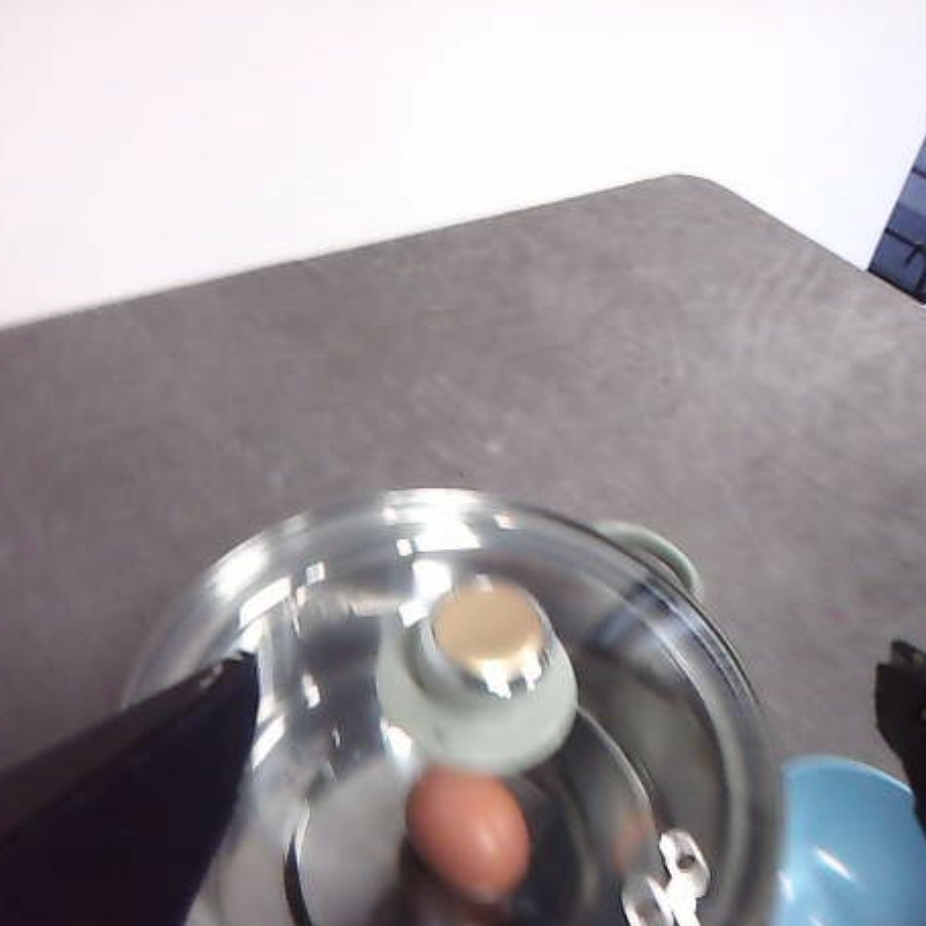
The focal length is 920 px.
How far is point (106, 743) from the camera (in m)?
0.099
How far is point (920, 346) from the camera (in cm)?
90.6
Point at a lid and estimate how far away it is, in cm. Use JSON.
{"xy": [432, 625], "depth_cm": 31.5}
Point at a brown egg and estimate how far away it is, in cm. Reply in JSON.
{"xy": [469, 833], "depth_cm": 39.0}
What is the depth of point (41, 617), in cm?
51.2
